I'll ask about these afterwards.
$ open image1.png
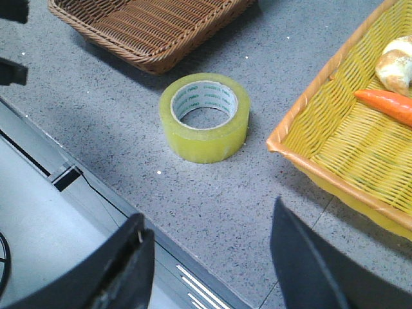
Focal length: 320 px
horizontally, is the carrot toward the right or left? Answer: Right
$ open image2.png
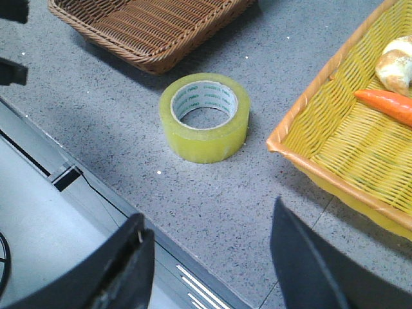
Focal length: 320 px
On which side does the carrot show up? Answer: Right
